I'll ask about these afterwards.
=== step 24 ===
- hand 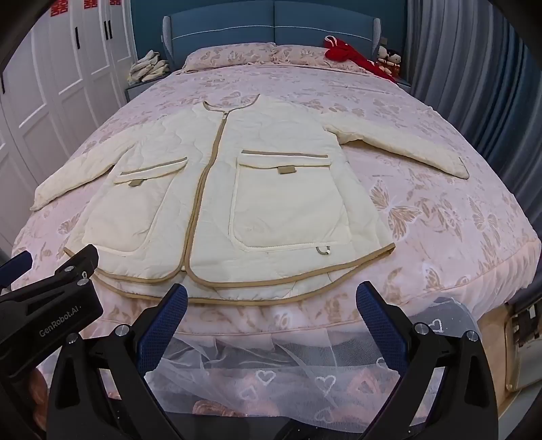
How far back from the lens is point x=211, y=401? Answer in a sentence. The distance between the lens and point x=211, y=401 is 15.8 cm.
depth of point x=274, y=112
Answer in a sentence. The camera sees point x=274, y=112 at a depth of 48.6 cm.
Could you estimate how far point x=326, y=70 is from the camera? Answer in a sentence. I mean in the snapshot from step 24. From the lens, point x=326, y=70 is about 108.7 cm away.
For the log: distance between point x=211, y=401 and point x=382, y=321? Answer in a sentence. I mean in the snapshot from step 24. Measured point to point, point x=211, y=401 and point x=382, y=321 are 20.3 cm apart.
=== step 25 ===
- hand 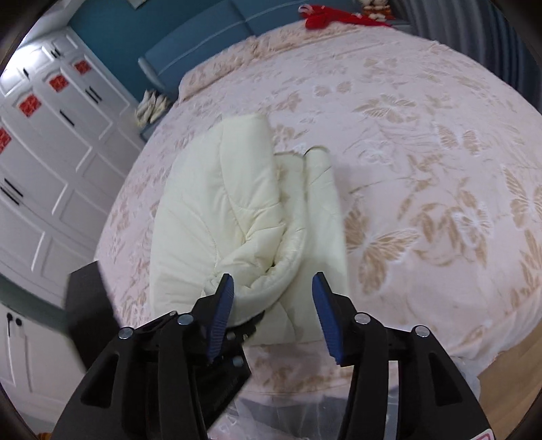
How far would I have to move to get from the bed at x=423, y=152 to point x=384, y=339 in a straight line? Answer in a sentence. A string stretched from the bed at x=423, y=152 to point x=384, y=339 would measure 32.9 cm.
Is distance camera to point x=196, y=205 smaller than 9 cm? no
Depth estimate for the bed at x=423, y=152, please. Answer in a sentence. From the lens, the bed at x=423, y=152 is about 26.1 cm away.
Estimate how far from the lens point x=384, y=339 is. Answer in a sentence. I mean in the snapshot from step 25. The estimated depth of point x=384, y=339 from the camera is 6.1 cm.
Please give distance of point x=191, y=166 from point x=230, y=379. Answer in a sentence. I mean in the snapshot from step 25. The real-world distance between point x=191, y=166 and point x=230, y=379 is approximately 21.4 cm.
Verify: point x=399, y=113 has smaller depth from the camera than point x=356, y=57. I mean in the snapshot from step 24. yes
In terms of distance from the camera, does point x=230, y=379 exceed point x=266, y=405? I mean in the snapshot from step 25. no
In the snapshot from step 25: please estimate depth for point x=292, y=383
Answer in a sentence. Point x=292, y=383 appears at a camera distance of 19.6 cm.
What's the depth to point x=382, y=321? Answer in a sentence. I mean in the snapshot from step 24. Relative to the camera, point x=382, y=321 sits at a depth of 7.3 cm.
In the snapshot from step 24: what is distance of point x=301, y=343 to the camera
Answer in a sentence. Judging by eye, point x=301, y=343 is 20.4 cm from the camera.
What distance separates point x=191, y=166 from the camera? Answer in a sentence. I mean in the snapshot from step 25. The z-distance from the camera to point x=191, y=166 is 22.3 cm.
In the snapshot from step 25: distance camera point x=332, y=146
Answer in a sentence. Along the camera's viewing axis, point x=332, y=146 is 35.3 cm out.
